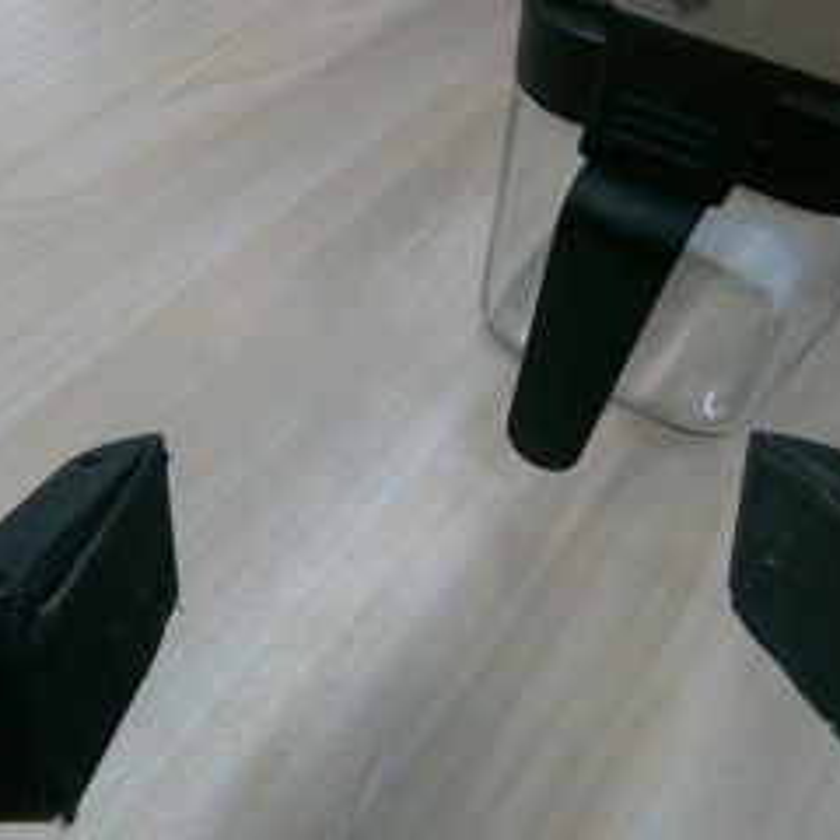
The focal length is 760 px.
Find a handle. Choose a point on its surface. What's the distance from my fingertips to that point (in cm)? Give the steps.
Where the fingertips would meet: at (460, 470), depth ≈ 11.4 cm
Handle: at (628, 218), depth ≈ 11.3 cm
Ahead = object depth − fingertip depth = 11.3 − 11.4 = -0.1 cm
Right of the fingertips ≈ 2.5 cm
Down from the fingertips ≈ -3.7 cm
Total distance = √(ahead² + right² + down²) = √((-0.1)² + 2.5² + (-3.7)²) = 4.5 cm
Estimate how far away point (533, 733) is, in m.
0.137
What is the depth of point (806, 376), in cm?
18.9
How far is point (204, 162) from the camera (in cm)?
23.0
